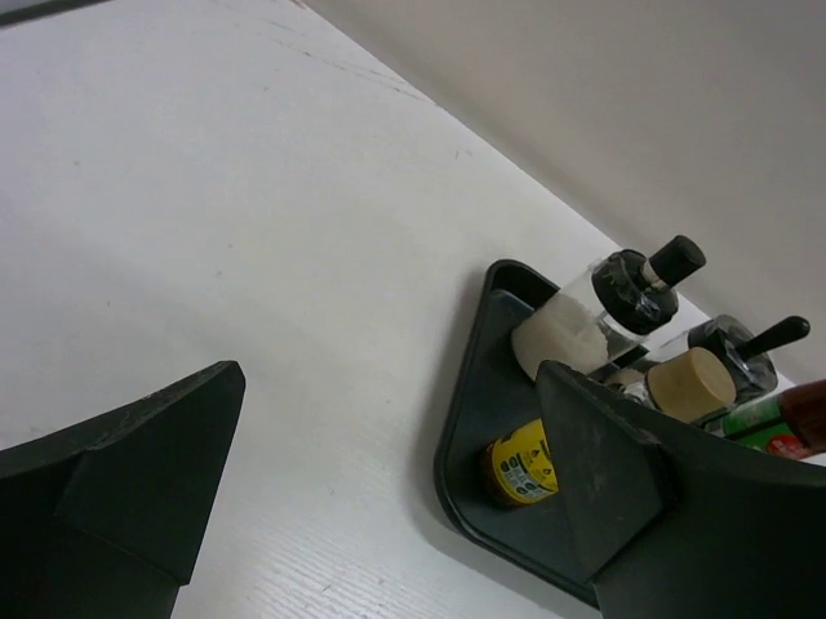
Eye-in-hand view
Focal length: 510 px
left/right shift for the black tray at (494, 396) = right 7cm
forward fingertip travel left to the black tray at (494, 396) = 10cm
